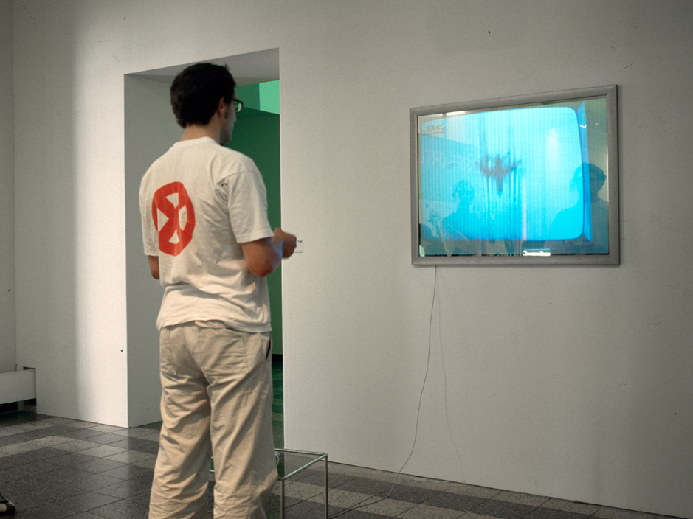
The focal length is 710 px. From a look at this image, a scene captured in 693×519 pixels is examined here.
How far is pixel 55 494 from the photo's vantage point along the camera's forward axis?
3.34 meters

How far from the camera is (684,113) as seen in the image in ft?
10.1

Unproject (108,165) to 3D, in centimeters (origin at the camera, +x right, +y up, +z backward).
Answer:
(-165, 65, -484)

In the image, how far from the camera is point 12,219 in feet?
17.4

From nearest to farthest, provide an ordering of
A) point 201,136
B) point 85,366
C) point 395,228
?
point 201,136 → point 395,228 → point 85,366

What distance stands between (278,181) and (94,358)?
358cm

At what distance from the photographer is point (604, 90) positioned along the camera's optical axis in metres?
3.20

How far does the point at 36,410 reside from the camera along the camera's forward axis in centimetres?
521

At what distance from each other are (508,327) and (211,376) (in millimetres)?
1977

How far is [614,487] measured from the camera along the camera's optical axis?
3.21 m

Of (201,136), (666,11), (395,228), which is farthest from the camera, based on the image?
(395,228)

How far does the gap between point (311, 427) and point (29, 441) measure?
72.0 inches

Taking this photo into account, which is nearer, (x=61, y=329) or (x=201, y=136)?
(x=201, y=136)

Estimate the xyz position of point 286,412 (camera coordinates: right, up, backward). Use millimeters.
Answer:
(-345, -881, -4078)

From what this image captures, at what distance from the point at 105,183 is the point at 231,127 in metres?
3.16

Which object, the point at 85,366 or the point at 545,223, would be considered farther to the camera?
the point at 85,366

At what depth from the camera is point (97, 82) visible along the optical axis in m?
4.90

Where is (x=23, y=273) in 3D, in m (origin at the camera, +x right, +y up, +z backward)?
(-2.44, -0.10, -5.27)

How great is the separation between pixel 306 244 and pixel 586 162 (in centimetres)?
156

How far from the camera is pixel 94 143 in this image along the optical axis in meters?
4.90

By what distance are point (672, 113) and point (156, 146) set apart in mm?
3346

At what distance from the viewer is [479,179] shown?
3483 mm
